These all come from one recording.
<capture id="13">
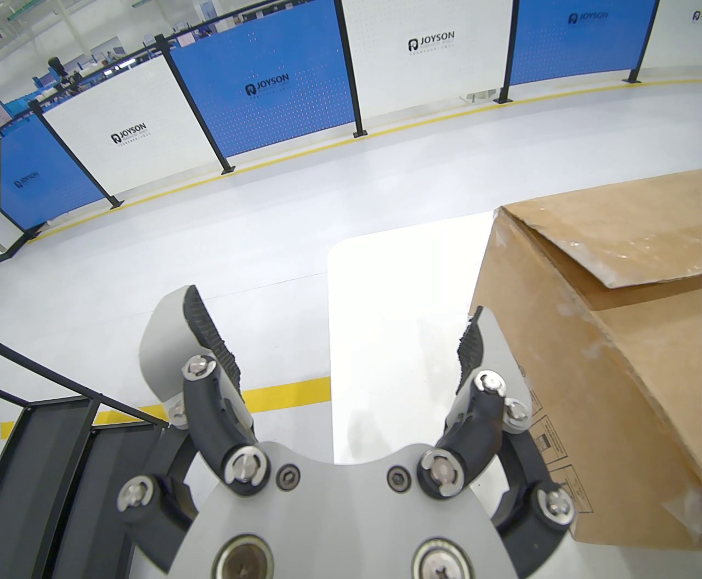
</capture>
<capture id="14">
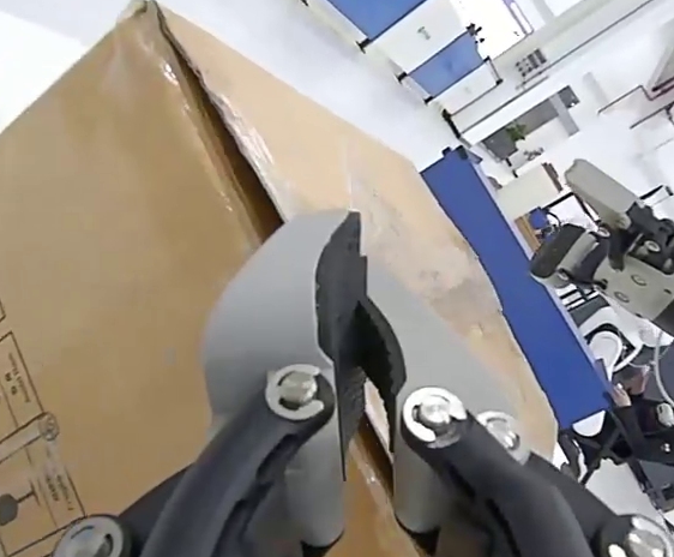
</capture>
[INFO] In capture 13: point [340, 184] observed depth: 2.00m
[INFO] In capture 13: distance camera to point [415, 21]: 1.91m
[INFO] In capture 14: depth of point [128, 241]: 0.19m
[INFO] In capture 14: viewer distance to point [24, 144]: 0.21m
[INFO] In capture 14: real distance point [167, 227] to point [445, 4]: 6.05m
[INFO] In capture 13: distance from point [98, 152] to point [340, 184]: 2.40m
